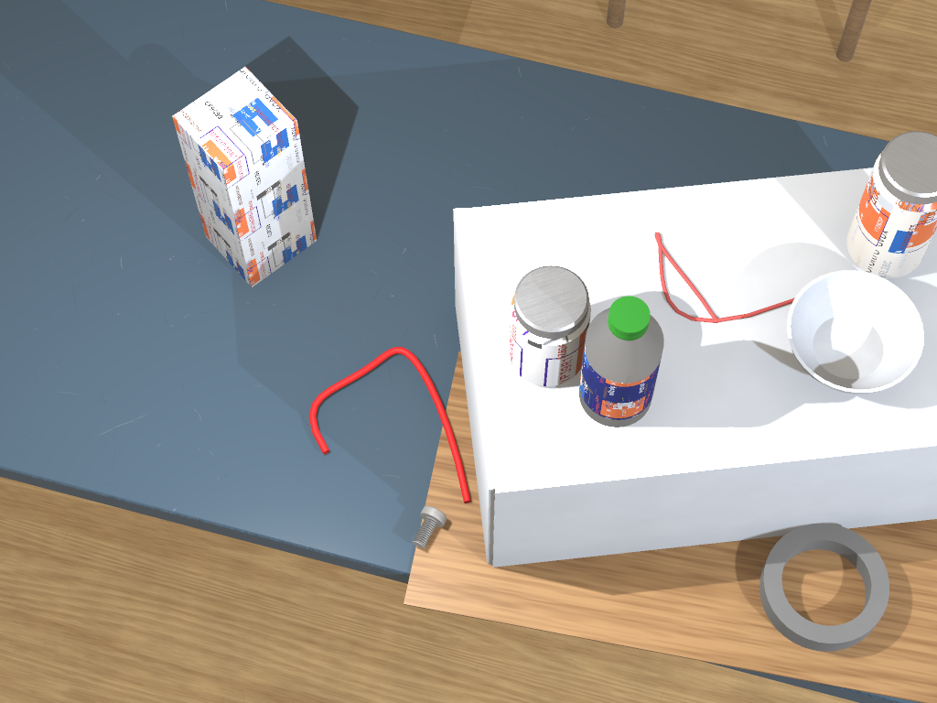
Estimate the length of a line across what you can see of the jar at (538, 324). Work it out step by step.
Real span ≈ 5.9 cm
Edges: (509, 323), (587, 328)
Span in the image = √((587 − 509)² + (328 − 323)²) = 78 px
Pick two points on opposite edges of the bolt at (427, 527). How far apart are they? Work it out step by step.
Real span ≈ 3.6 cm
Edges: (418, 546), (437, 509)
Span in the image = √((437 − 418)² + (546 − 509)²) = 42 px
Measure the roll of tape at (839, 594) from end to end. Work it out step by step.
Real span ≈ 10.6 cm
Edges: (767, 558), (881, 616)
Span in the image = √((881 − 767)² + (616 − 558)²) = 128 px
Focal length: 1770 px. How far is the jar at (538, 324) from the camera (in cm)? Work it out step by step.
Distance from the camera = focal length × real span ÷ span in the image = 1770 × 5.9 ÷ 78 = 133.9 cm
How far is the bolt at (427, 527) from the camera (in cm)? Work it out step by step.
Distance from the camera = focal length × real span ÷ span in the image = 1770 × 3.6 ÷ 42 = 151.7 cm
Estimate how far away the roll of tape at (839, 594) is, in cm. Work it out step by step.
Distance from the camera = focal length × real span ÷ span in the image = 1770 × 10.6 ÷ 128 = 146.6 cm
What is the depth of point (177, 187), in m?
1.70
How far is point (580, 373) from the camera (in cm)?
141.7
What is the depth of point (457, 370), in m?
1.62
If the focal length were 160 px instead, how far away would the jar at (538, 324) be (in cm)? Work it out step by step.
Distance from the camera = focal length × real span ÷ span in the image = 160 × 5.9 ÷ 78 = 12.1 cm
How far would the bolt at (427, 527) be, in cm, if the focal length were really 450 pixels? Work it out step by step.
Distance from the camera = focal length × real span ÷ span in the image = 450 × 3.6 ÷ 42 = 38.6 cm
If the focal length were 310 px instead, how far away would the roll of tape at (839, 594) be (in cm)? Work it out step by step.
Distance from the camera = focal length × real span ÷ span in the image = 310 × 10.6 ÷ 128 = 25.7 cm
